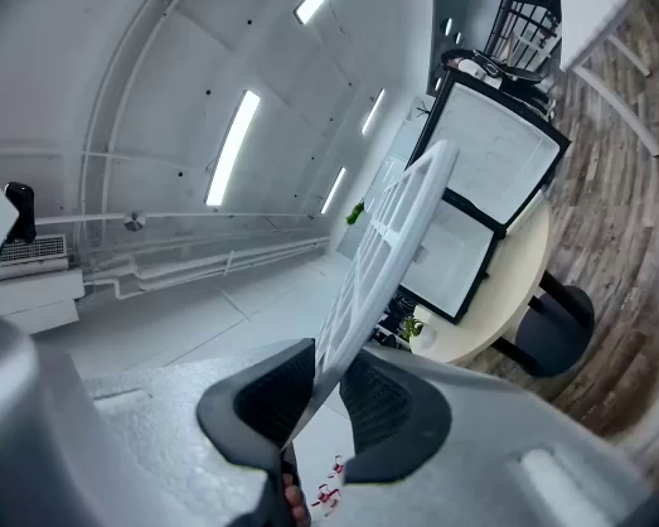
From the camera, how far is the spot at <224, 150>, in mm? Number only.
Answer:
1533
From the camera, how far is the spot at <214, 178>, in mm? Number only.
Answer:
1623
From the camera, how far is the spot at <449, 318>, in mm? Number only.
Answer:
683
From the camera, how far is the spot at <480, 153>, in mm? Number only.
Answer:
497
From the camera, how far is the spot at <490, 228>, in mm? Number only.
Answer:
637
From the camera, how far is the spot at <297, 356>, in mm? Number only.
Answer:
88
